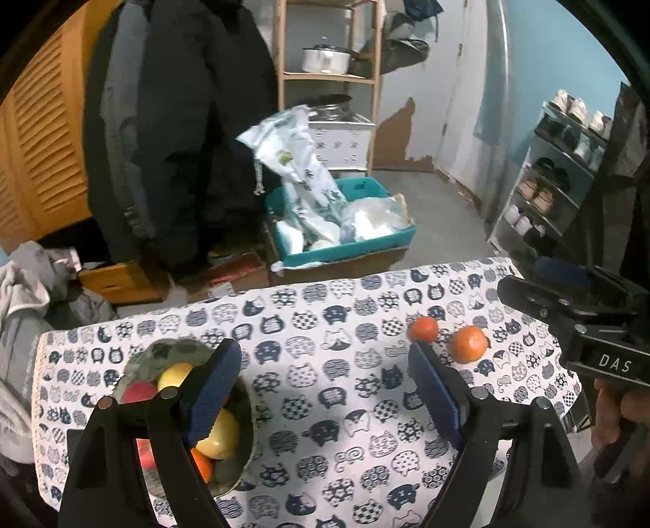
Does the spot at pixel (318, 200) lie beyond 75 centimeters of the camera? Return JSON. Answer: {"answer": false}
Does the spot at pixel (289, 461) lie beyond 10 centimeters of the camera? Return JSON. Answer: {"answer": true}
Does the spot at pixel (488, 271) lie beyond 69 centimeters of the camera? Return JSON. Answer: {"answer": false}
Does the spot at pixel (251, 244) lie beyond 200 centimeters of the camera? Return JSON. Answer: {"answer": false}
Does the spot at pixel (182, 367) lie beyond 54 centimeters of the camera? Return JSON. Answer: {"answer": false}
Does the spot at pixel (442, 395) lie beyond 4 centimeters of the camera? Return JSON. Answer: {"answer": true}
